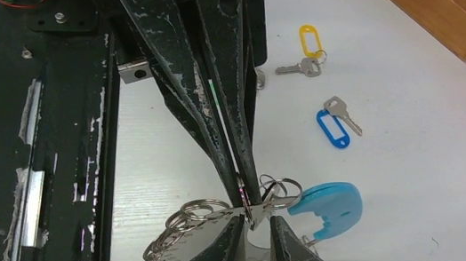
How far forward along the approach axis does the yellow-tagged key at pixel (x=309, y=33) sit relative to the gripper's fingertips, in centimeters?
It's 31.2 centimeters.

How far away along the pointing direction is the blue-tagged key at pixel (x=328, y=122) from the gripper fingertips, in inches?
About 7.9 inches along the axis.

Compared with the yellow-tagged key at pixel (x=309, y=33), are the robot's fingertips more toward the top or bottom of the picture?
The robot's fingertips are nearer the bottom of the picture than the yellow-tagged key at pixel (x=309, y=33).

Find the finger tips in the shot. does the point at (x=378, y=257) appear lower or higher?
The point at (x=378, y=257) is lower in the shot.

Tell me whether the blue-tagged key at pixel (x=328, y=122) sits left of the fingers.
no

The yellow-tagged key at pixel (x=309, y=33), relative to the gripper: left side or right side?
Looks like right.

